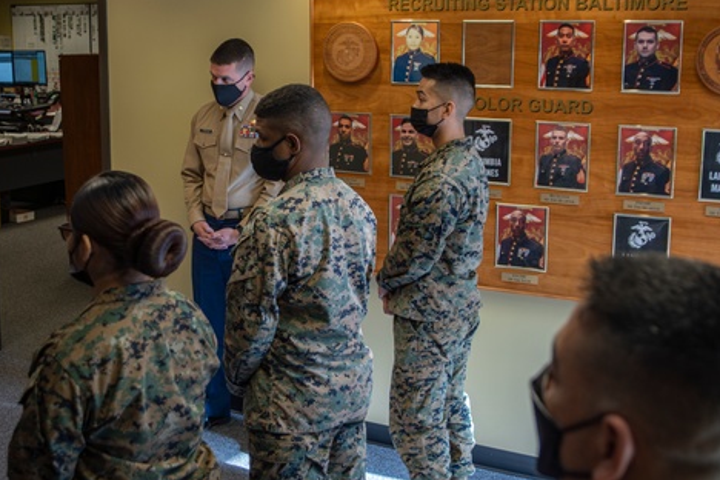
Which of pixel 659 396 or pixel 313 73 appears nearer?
pixel 659 396

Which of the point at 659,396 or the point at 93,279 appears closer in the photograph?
the point at 659,396

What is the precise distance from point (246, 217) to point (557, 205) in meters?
1.79

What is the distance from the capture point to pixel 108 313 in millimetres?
1891

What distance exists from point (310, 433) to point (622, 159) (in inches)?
75.5

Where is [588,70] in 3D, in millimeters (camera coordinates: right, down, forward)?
(868, -655, 3950)

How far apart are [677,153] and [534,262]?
0.69 m

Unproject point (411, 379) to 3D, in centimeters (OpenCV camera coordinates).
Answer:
(17, 48, 348)

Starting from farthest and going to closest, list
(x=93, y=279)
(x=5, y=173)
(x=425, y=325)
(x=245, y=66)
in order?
(x=5, y=173) > (x=245, y=66) > (x=425, y=325) > (x=93, y=279)

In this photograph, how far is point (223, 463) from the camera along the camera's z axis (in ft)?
14.1

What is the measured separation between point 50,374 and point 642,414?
119cm

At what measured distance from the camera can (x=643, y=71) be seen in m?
3.87

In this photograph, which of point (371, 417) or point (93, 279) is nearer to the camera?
point (93, 279)

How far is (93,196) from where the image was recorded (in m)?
1.92

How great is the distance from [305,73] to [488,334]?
1.40m

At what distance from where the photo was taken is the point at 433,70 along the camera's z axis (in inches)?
141

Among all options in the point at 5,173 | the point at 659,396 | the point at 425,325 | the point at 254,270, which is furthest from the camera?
the point at 5,173

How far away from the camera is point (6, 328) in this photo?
233 inches

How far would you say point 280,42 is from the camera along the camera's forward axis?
4478 mm

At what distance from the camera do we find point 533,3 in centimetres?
398

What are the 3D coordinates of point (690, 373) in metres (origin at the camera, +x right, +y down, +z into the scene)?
(0.31, 0.12, 0.98)

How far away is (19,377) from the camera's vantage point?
5.20 meters

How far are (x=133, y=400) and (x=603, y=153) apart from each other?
2617 millimetres
